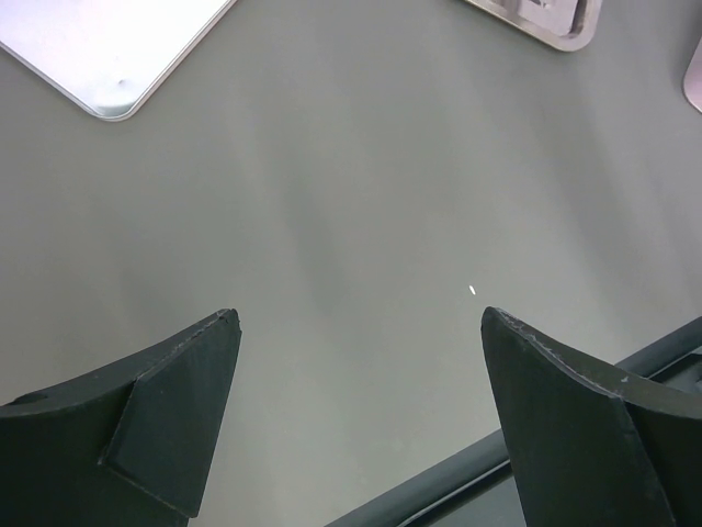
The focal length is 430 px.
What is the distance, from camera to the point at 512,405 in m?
0.12

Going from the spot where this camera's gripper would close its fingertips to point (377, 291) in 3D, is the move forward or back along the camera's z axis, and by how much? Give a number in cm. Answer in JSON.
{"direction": "forward", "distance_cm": 18.7}

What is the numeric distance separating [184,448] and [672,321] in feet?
1.55

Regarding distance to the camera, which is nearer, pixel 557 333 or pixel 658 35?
pixel 557 333

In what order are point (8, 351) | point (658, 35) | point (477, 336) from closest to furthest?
point (8, 351), point (477, 336), point (658, 35)

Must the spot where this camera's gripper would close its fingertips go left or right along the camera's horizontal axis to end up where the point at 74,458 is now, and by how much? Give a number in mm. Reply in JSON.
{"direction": "left", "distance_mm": 44}

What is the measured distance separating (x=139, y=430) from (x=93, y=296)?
0.24m

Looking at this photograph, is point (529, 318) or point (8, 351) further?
point (529, 318)

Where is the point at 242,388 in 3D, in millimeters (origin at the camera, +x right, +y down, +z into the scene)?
(-81, 89, 306)

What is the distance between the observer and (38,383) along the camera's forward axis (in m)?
0.27

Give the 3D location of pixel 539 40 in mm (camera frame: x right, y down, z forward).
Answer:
(167, -206, 389)

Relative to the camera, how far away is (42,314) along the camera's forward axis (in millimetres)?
274

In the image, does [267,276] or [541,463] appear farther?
[267,276]

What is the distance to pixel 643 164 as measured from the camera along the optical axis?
41.7 centimetres

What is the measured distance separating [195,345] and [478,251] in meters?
0.29

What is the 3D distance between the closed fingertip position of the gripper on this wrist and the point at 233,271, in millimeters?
183

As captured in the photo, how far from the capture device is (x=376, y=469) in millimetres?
330

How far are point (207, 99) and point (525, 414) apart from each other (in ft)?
0.97

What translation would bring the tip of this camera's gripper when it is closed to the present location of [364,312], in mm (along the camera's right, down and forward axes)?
(5, 18, 184)

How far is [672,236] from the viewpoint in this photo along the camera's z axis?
16.63 inches

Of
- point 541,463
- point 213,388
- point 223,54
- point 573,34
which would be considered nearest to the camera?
point 541,463

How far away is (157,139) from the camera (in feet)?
0.98

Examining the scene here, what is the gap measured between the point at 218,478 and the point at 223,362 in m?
0.21

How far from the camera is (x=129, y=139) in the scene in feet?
0.96

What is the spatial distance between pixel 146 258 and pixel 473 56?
31.3 centimetres

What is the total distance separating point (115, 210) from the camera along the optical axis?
0.29m

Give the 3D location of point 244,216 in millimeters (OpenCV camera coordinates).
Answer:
(-82, -34, 312)
